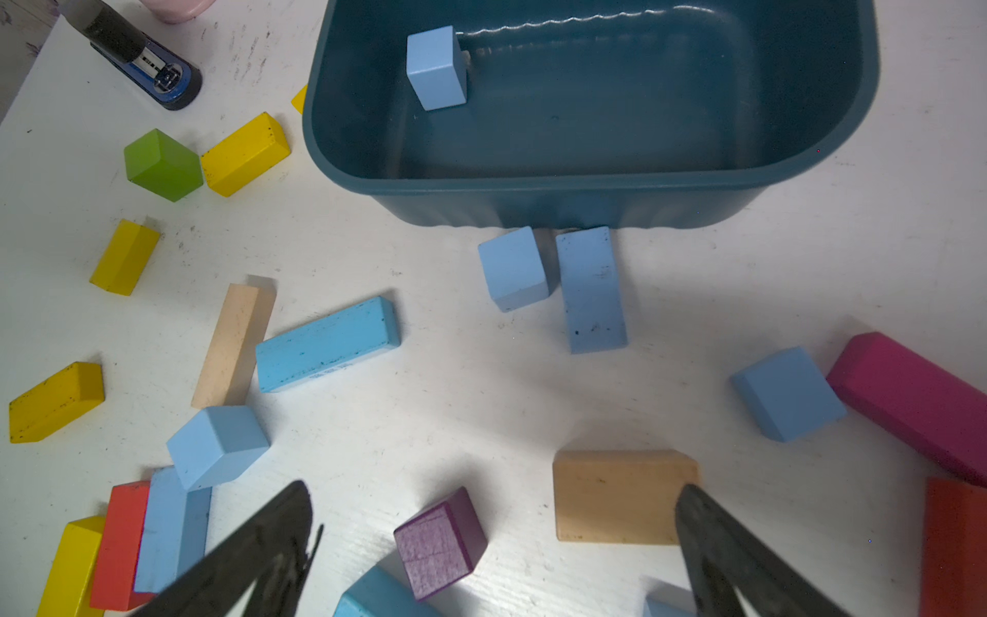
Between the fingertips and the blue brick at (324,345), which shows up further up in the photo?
The blue brick at (324,345).
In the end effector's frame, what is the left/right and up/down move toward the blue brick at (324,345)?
10.2 centimeters left, 2.2 centimeters down.
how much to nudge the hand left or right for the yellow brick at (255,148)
17.5 centimeters left.
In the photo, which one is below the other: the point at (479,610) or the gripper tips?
The point at (479,610).
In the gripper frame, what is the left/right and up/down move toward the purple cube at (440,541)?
2.5 centimeters left, 6.8 centimeters down.
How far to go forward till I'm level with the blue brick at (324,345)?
10.9 centimeters.
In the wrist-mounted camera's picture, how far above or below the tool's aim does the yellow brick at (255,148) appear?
7.1 centimeters up.
